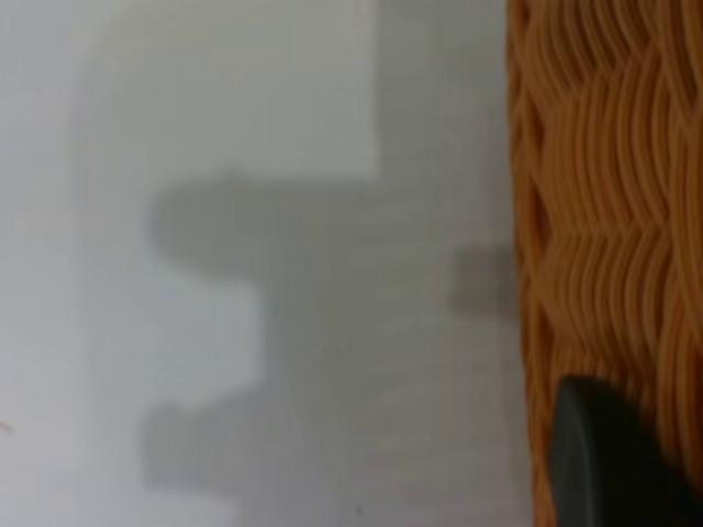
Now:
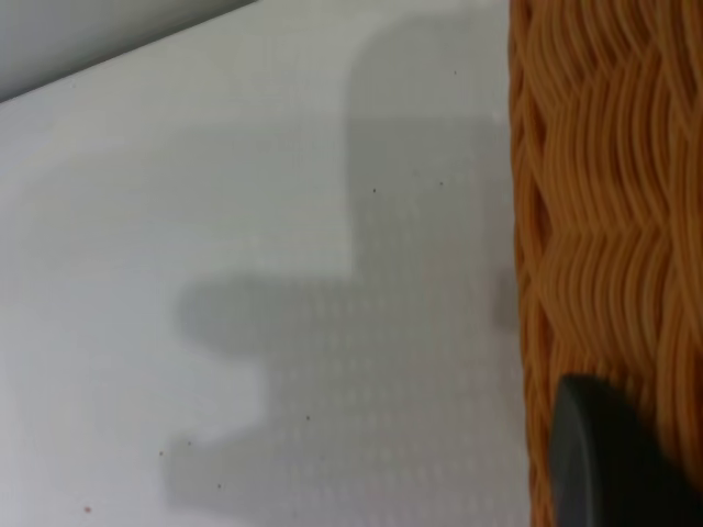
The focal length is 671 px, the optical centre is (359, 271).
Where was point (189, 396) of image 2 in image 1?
[130, 280]
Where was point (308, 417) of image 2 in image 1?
[279, 305]
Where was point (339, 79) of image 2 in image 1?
out of view
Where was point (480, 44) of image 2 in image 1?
out of view
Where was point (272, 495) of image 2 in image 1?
[237, 397]
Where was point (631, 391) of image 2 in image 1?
on the gripper
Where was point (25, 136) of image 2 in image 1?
out of view
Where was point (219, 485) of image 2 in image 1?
[170, 386]
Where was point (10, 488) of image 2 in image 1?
out of view
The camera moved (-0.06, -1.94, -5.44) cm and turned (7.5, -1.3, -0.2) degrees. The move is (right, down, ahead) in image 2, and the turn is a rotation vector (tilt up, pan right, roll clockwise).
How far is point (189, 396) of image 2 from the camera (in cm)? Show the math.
In image 1: (130, 280)
Lens distortion: small
Corrected for the turn = (130, 280) rotated by (-7.5, 1.3, 0.2) degrees = (144, 367)
Shift in x = 144 − 189 = -45 px
Pixels from centre = 144 − 359 = -215 px
Depth = (focal length × move right − pixels from centre × move ahead) ÷ shift = (671 × (-0.06) − (-215) × (-5.44)) ÷ (-45) = (-40.26 − 1169.6) ÷ (-45) = -1209.86 ÷ (-45) = 26.9 cm
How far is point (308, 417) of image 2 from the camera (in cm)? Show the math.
In image 1: (279, 305)
Lens distortion: small
Corrected for the turn = (279, 305) rotated by (-7.5, 1.3, 0.2) degrees = (293, 394)
Shift in y = 394 − 417 = -23 px
Pixels from centre = 394 − 271 = 123 px
Depth = (focal length × move down − pixels from centre × move ahead) ÷ shift = (671 × (-1.94) − 123 × (-5.44)) ÷ (-23) = (-1301.74 − (-669.12)) ÷ (-23) = -632.62 ÷ (-23) = 27.5 cm
